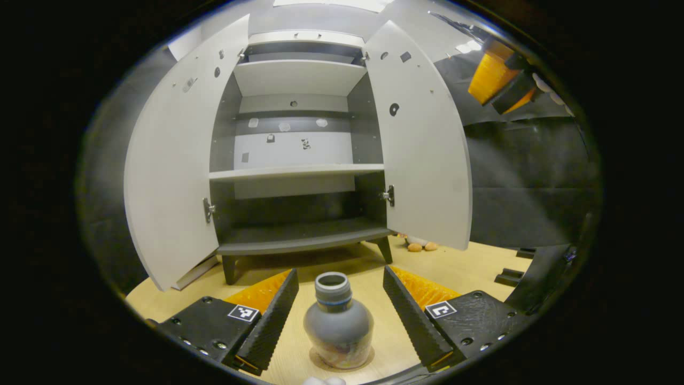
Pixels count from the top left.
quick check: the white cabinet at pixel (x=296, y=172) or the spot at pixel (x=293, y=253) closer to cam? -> the white cabinet at pixel (x=296, y=172)
